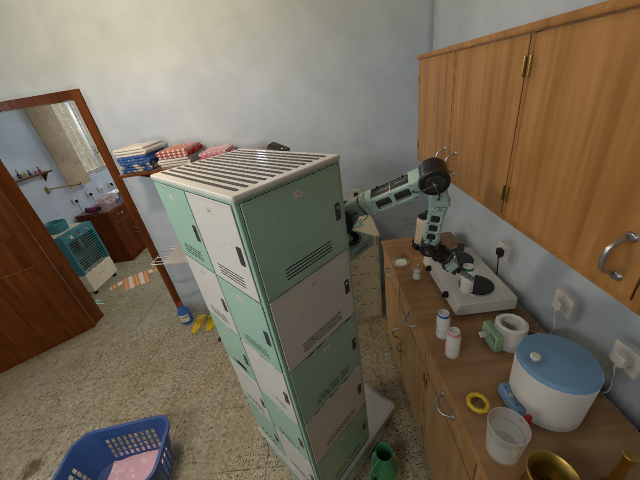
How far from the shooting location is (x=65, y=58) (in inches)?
77.48

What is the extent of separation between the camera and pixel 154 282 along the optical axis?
3.69 m

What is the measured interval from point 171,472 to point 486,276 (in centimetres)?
213.6

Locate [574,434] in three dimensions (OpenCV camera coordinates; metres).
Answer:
(0.768, 0.587, 0.869)

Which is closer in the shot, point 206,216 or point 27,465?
point 206,216

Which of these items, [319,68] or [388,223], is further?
[388,223]

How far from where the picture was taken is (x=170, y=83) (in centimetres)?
205.2

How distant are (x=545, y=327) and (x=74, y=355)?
12.140 ft

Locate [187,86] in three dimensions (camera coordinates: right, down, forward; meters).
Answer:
(-0.950, -1.101, 2.063)

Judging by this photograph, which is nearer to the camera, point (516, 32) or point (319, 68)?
point (516, 32)

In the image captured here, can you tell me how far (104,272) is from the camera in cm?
376.8

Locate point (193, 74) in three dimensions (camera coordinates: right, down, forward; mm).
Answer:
(-892, -1167, 2029)

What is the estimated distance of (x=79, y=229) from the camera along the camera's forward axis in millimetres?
3484

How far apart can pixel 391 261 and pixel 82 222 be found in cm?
392.1

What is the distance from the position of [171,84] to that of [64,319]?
8.315ft

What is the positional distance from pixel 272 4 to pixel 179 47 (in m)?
0.69

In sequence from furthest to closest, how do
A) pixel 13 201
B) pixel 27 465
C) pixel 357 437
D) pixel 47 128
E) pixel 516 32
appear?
pixel 47 128 → pixel 13 201 → pixel 27 465 → pixel 357 437 → pixel 516 32

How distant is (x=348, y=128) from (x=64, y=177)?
4.04 m

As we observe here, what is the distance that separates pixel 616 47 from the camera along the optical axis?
0.54 metres

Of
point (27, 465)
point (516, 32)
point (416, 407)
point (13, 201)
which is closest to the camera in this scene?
point (516, 32)

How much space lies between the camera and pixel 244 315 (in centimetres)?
95.0

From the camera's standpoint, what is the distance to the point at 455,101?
1.19 m

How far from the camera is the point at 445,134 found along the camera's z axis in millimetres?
1324
